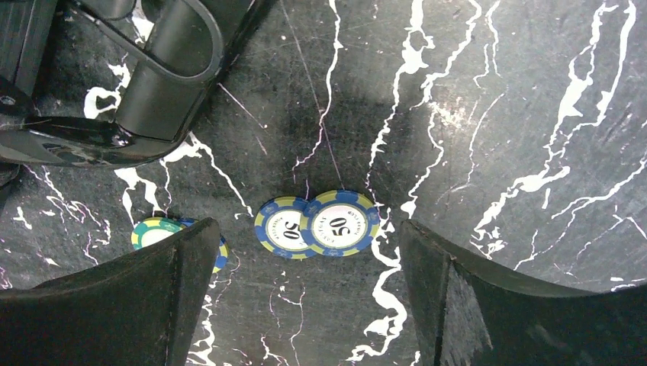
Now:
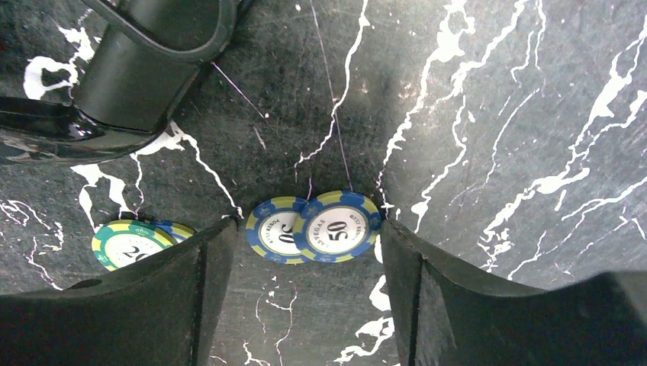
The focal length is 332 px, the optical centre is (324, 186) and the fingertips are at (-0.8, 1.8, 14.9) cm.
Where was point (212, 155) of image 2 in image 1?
[224, 161]
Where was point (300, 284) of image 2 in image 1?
[307, 279]
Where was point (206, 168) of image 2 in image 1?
[219, 172]
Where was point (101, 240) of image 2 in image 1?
[138, 234]
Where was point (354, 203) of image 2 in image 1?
[349, 200]
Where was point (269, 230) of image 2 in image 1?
[275, 227]
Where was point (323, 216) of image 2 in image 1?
[324, 213]
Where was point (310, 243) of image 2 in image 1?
[317, 239]
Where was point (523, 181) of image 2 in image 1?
[505, 180]
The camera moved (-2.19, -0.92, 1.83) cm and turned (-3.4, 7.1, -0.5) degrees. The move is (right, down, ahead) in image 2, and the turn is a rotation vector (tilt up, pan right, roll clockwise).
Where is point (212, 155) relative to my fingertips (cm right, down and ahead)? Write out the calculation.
In image 1: (224, 161)
Lens distortion: small
With the camera's turn undone = (224, 161) rotated by (3.4, -7.1, 0.5) degrees = (177, 138)
Shift in x = 177 − 212 = -35 px
Pixels from centre = 177 − 324 = -147 px
Depth = (focal length × move right − pixels from centre × move ahead) / shift = (332 × (-2.19) − (-147) × 1.83) / (-35) = (-727.08 − (-269.01)) / (-35) = -458.07 / (-35) = 13.1 cm
Right of the camera = (x − centre x) × depth / focal length = (212 − 324) × 13.1 / 332 = -4.4 cm
Down from the camera = (y − centre y) × depth / focal length = (155 − 186) × 13.1 / 332 = -1.2 cm
From the fingertips = (right, down, depth) − fingertips = (-4.4, -1.2, 13.1) − (-0.8, 1.8, 14.9) = (-3.6, -3.0, -1.8) cm
Would the fingertips close on that exact spot? no
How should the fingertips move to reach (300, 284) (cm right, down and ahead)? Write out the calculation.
In image 1: (307, 279)
Lens distortion: small
With the camera's turn undone = (307, 279) rotated by (3.4, -7.1, 0.5) degrees = (265, 259)
Shift in x = 265 − 300 = -35 px
Pixels from centre = 265 − 324 = -59 px
Depth = (focal length × move right − pixels from centre × move ahead) / shift = (332 × (-2.19) − (-59) × 1.83) / (-35) = (-727.08 − (-107.97)) / (-35) = -619.11 / (-35) = 17.7 cm
Right of the camera = (x − centre x) × depth / focal length = (300 − 324) × 17.7 / 332 = -1.3 cm
Down from the camera = (y − centre y) × depth / focal length = (284 − 186) × 17.7 / 332 = 5.2 cm
From the fingertips = (right, down, depth) − fingertips = (-1.3, 5.2, 17.7) − (-0.8, 1.8, 14.9) = (-0.5, 3.4, 2.8) cm
Would the fingertips close on that exact spot? no
